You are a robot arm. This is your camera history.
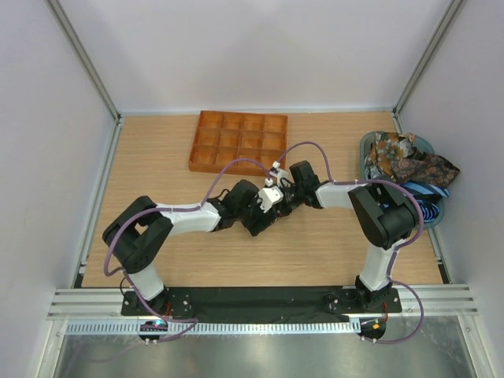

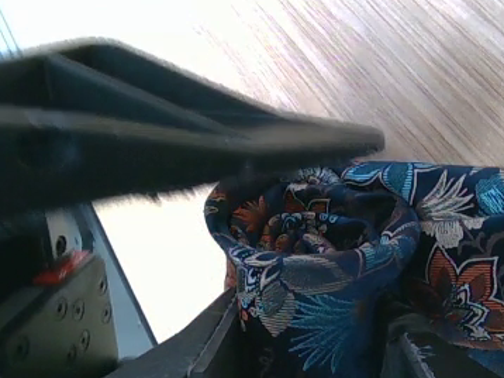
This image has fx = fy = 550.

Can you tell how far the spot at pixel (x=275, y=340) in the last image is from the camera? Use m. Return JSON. {"answer_m": 0.114}
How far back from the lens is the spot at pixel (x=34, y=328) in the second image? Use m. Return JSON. {"answer_m": 0.136}
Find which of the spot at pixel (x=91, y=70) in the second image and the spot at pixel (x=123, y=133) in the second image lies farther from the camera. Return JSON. {"answer": "spot at pixel (x=91, y=70) in the second image"}
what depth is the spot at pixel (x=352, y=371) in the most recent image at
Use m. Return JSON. {"answer_m": 0.116}
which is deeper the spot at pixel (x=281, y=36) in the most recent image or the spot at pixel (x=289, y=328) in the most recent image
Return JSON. {"answer": "spot at pixel (x=281, y=36) in the most recent image"}
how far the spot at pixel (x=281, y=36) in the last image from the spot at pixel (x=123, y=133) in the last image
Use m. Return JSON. {"answer_m": 0.099}
